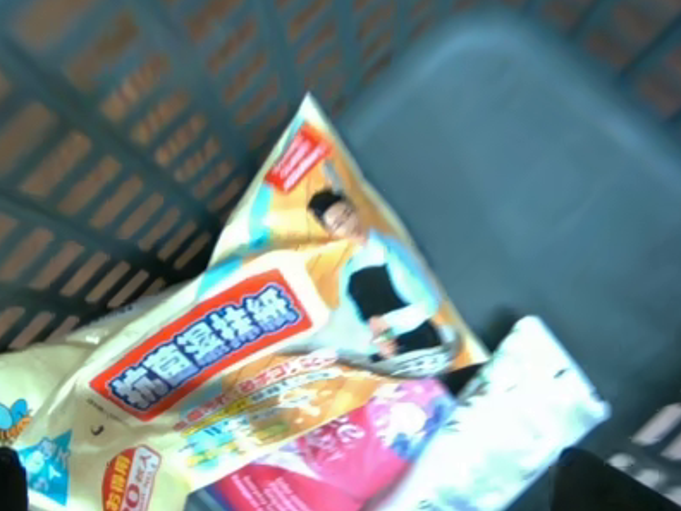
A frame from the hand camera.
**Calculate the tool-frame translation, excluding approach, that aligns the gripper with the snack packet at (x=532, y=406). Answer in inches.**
5.1in right, then 4.3in down

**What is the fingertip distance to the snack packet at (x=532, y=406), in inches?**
around 9.0in

